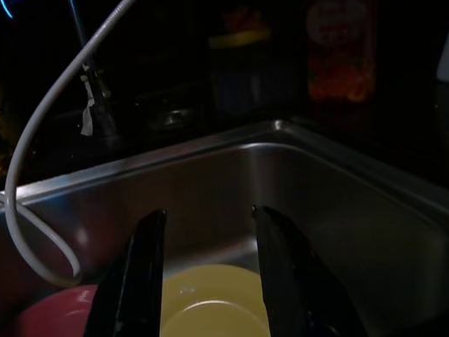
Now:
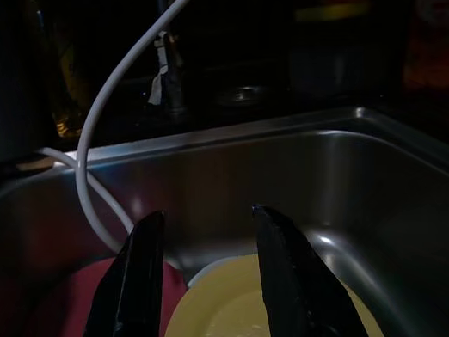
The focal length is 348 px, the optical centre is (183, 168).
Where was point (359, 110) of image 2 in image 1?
[277, 123]
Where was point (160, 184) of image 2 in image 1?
[100, 211]
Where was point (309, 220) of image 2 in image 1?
[246, 231]
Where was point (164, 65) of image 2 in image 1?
[91, 98]
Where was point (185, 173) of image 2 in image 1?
[123, 197]
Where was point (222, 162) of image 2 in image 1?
[158, 183]
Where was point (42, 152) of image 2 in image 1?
out of view
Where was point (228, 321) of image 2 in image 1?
[174, 334]
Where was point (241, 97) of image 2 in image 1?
[171, 121]
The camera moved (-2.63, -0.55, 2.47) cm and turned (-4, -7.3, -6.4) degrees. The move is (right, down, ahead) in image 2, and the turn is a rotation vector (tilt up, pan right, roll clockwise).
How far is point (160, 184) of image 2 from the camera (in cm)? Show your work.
Same point in image 1: (100, 211)
Lens distortion: small
With the camera's turn undone = (100, 211) rotated by (4, 7.3, 6.4) degrees = (143, 179)
Shift in x = 143 - 160 = -17 px
Pixels from centre = 143 - 183 = -40 px
Depth = (focal length · move right - pixels from centre · move ahead) / shift = (348 · (-2.63) - (-40) · 2.47) / (-17) = (-915.24 - (-98.8)) / (-17) = -816.44 / (-17) = 48.0 cm
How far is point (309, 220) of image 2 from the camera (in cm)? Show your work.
Same point in image 1: (246, 231)
Lens distortion: small
With the camera's turn undone = (246, 231) rotated by (4, 7.3, 6.4) degrees = (286, 217)
Shift in x = 286 - 309 = -23 px
Pixels from centre = 286 - 183 = 103 px
Depth = (focal length · move right - pixels from centre · move ahead) / shift = (348 · (-2.63) - 103 · 2.47) / (-23) = (-915.24 - 254.41) / (-23) = -1169.65 / (-23) = 50.9 cm
